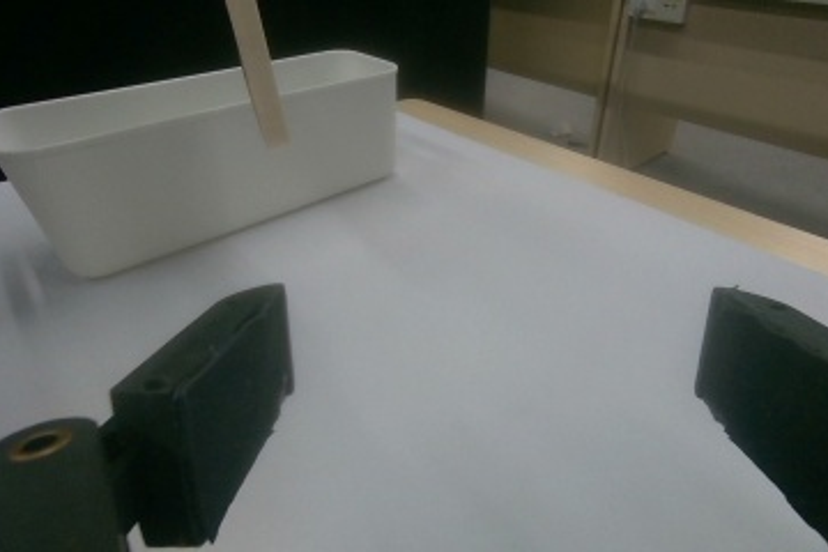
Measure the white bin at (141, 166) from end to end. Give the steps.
Real size ≈ 25.6 cm
Edge pixels: (23, 197), (394, 131)
Size in the image = √((394 − 23)² + (197 − 131)²) = 377 px
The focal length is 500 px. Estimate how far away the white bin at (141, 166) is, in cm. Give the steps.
Distance = focal length × real size ÷ size in the image = 500 × 25.6 ÷ 377 = 34.0 cm
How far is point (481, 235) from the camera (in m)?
0.381
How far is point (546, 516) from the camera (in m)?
0.206
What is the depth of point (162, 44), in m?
0.677
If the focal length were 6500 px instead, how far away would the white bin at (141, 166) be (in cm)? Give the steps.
Distance = focal length × real size ÷ size in the image = 6500 × 25.6 ÷ 377 = 441.4 cm
